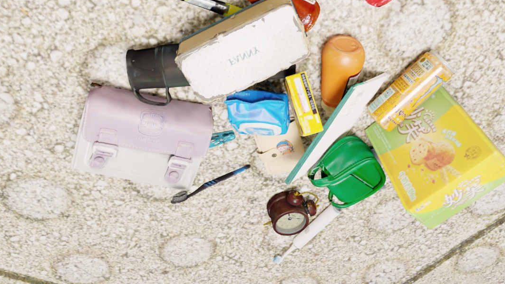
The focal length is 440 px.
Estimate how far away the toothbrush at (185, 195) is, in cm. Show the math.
Edges: (171, 201), (249, 167)
Real span across the line of sight: about 15.0 cm
Apparent span = sqrt((249 - 171)^2 + (201 - 167)^2) = 85 px
Depth = focal length * real span / apparent span = 440 * 15.0 / 85 = 77.6 cm
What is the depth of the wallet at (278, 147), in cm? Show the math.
Edges: (257, 155), (301, 138)
Real span across the line of sight: about 8.6 cm
Apparent span = sqrt((301 - 257)^2 + (155 - 138)^2) = 47 px
Depth = focal length * real span / apparent span = 440 * 8.6 / 47 = 80.5 cm
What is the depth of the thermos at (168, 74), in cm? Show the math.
Edges: (131, 88), (295, 65)
Real span across the line of sight: about 24.8 cm
Apparent span = sqrt((295 - 131)^2 + (88 - 65)^2) = 166 px
Depth = focal length * real span / apparent span = 440 * 24.8 / 166 = 65.7 cm
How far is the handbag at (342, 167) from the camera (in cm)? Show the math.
Edges: (328, 198), (373, 154)
Real span across the line of sight: about 11.4 cm
Apparent span = sqrt((373 - 328)^2 + (198 - 154)^2) = 63 px
Depth = focal length * real span / apparent span = 440 * 11.4 / 63 = 79.6 cm
